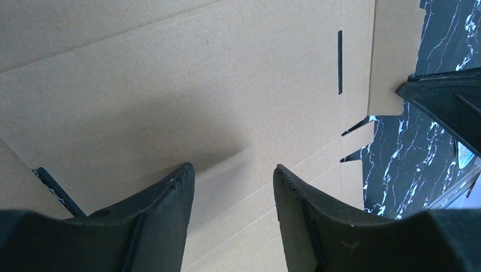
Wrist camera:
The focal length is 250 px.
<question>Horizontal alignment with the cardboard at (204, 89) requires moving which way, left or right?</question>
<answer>left</answer>
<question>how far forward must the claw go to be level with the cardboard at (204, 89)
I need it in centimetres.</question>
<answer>2.6 cm</answer>
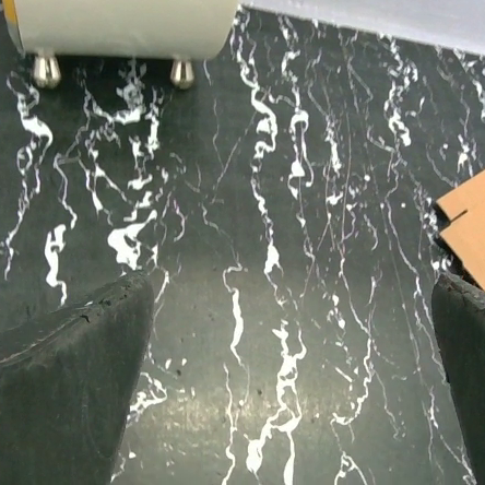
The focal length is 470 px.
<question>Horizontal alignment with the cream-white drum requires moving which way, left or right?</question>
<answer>left</answer>
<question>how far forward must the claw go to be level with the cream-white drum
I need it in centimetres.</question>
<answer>28.0 cm</answer>
